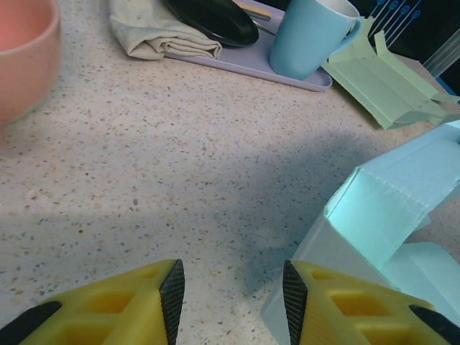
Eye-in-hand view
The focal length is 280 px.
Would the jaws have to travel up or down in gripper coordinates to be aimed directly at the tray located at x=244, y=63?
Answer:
up
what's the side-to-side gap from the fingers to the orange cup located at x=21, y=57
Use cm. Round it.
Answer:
12 to the left
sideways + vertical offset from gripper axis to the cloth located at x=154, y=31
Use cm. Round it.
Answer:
8 to the left, then 7 up
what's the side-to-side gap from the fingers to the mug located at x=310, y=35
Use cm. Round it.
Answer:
9 to the right
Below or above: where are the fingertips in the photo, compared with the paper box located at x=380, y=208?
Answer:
Below
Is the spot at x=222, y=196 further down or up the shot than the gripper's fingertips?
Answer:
Up
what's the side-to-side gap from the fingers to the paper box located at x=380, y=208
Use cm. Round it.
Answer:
7 to the right
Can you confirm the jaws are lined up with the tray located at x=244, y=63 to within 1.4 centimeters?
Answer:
No
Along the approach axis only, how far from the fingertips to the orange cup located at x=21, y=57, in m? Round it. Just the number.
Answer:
0.10
